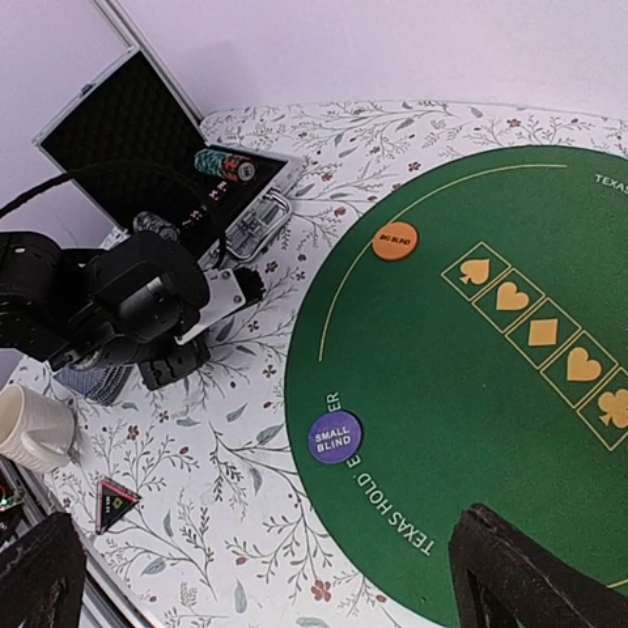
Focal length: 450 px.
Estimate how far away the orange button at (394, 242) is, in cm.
47.0
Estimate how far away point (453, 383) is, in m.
0.339
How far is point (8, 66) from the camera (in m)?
0.595
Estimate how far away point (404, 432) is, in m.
0.339
